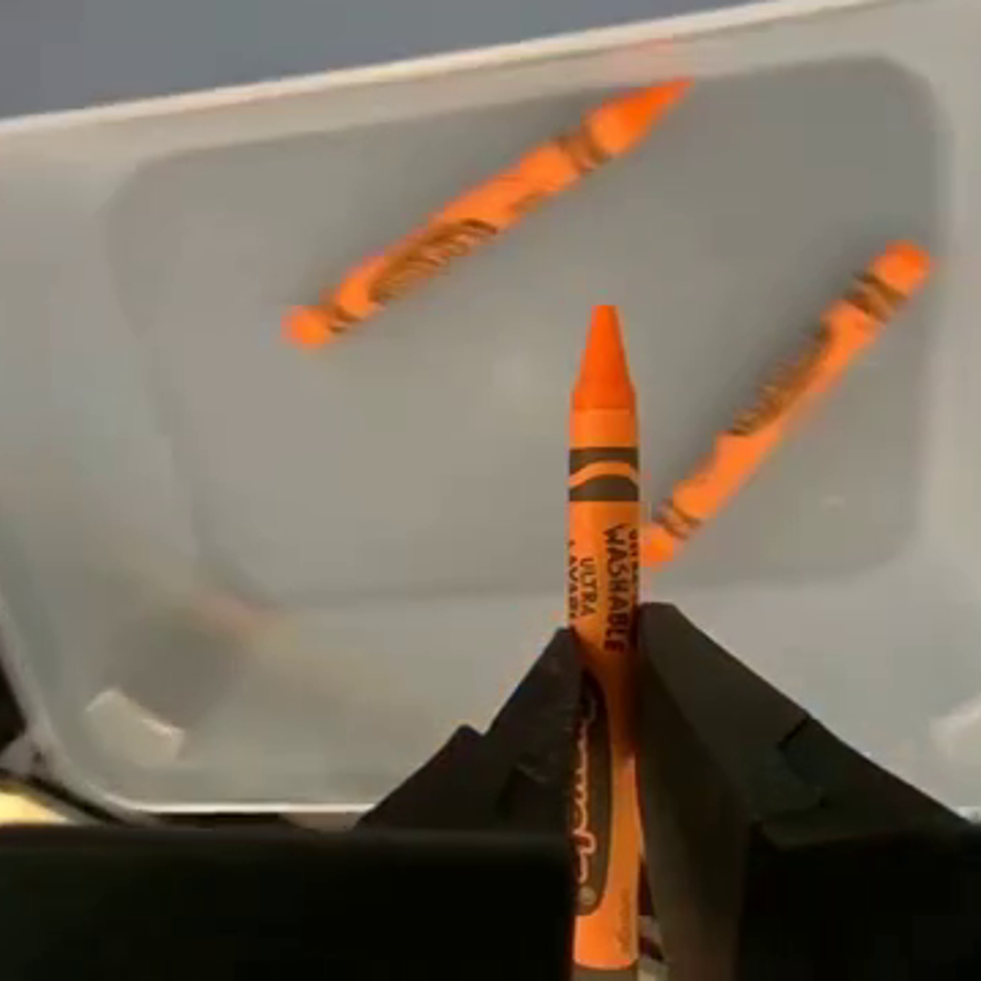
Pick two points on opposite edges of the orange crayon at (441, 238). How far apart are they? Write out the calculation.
True size ≈ 9.7 cm
Edge pixels: (288, 337), (685, 83)
Size in the image = √((685 − 288)² + (337 − 83)²) = 471 px
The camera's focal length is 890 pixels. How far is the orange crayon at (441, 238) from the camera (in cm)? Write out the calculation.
Distance = focal length × true size ÷ size in the image = 890 × 9.7 ÷ 471 = 18.3 cm
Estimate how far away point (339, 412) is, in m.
0.21
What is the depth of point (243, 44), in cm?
17.4
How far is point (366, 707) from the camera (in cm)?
22.0
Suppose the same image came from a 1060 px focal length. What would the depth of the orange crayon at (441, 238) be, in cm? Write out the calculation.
Distance = focal length × true size ÷ size in the image = 1060 × 9.7 ÷ 471 = 21.8 cm
